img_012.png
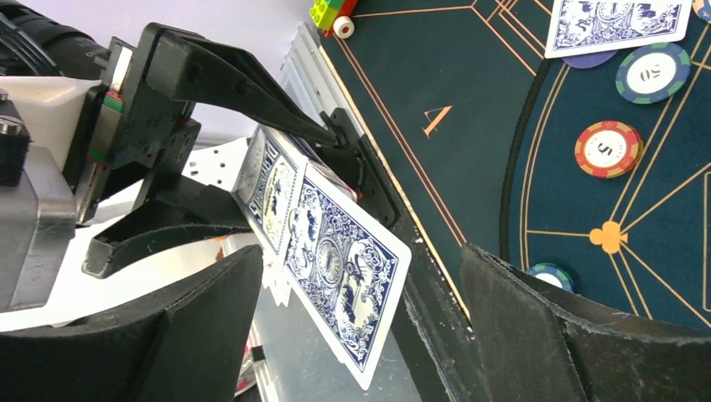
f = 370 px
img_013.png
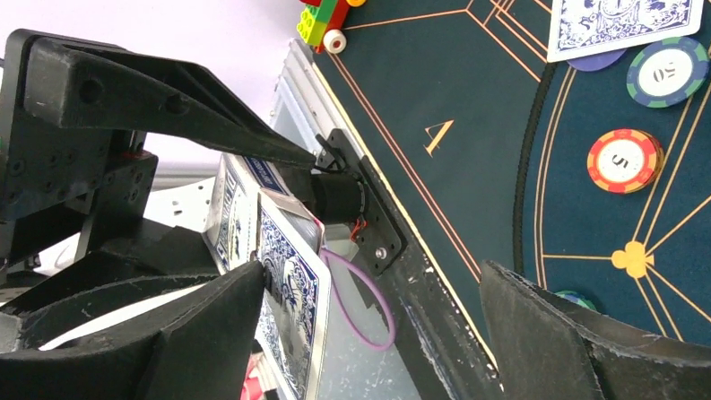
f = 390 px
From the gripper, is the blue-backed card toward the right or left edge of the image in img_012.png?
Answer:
right
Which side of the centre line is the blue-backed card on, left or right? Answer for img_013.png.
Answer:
right
